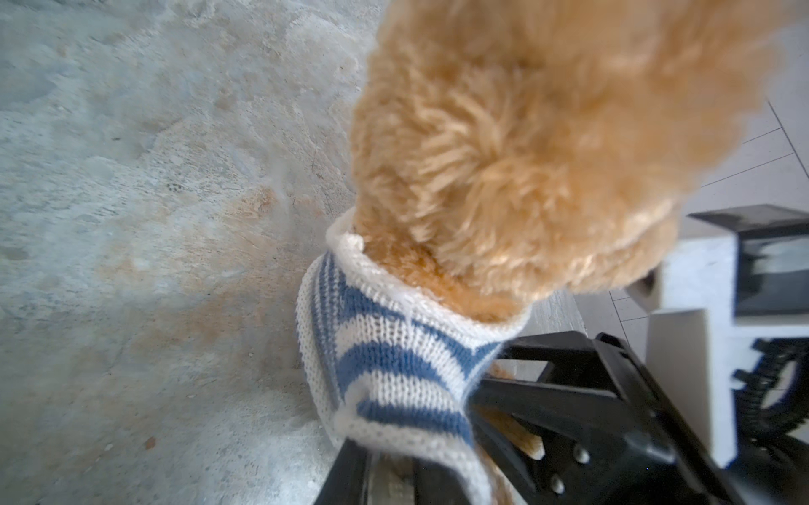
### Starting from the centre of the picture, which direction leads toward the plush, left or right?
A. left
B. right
B

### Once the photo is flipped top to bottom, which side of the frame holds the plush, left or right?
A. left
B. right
B

